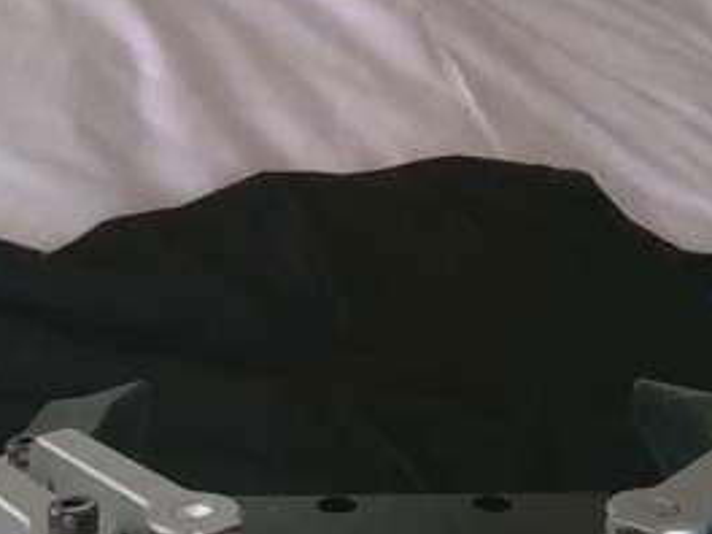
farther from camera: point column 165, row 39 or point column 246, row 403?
Point column 165, row 39 is further.
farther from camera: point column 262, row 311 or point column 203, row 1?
Point column 203, row 1 is further.
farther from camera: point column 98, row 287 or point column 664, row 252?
Point column 664, row 252 is further.
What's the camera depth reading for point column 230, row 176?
About 51.2 cm from the camera.
